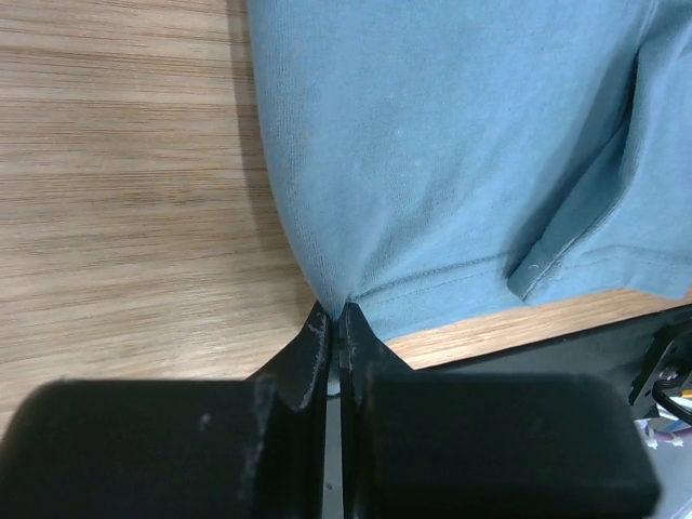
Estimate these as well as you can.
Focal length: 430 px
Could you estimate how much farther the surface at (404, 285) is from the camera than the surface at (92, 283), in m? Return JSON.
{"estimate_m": 0.048}
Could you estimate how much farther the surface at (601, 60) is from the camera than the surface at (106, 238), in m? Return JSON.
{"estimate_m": 0.037}
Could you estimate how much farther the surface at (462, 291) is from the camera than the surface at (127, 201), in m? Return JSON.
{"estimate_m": 0.069}
